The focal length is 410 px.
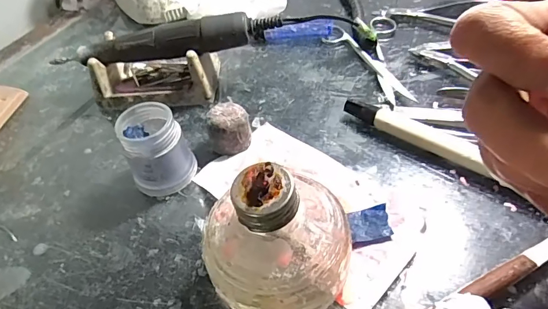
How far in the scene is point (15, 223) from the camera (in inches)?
10.85

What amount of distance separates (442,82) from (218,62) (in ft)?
0.640

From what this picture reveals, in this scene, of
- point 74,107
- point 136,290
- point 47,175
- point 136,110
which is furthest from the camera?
point 74,107

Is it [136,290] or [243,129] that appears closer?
[136,290]

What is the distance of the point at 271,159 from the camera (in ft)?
0.954

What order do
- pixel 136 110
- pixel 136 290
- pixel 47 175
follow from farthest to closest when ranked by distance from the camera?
1. pixel 47 175
2. pixel 136 110
3. pixel 136 290

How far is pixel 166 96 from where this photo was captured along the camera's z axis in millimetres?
337

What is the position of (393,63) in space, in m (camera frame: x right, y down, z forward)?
(0.105, -0.080, 0.356)

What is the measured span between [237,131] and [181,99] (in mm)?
81

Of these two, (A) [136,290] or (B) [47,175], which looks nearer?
(A) [136,290]

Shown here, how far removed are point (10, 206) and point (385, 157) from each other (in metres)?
0.266

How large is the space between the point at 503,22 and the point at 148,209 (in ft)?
0.752

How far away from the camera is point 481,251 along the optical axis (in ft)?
0.752

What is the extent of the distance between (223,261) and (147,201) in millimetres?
110

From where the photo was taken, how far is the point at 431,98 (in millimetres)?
320

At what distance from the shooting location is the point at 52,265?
25.1cm

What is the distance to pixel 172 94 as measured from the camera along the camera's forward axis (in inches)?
13.28

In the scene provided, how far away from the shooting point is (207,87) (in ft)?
1.098

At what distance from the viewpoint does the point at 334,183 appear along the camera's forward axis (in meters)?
0.266

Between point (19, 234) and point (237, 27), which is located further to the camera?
point (237, 27)

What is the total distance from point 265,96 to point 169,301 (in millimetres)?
182

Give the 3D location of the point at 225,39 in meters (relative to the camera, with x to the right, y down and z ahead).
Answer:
(-0.038, -0.090, 0.317)

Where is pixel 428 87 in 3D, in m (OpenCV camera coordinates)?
(0.126, -0.055, 0.332)
